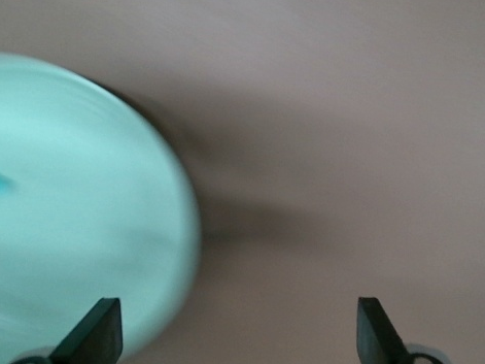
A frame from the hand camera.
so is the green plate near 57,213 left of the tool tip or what Yes.
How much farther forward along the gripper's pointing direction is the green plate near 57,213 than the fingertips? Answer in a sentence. Moving straight along its axis, the tool tip reaches the level of the green plate near 57,213 after 0.089 m.
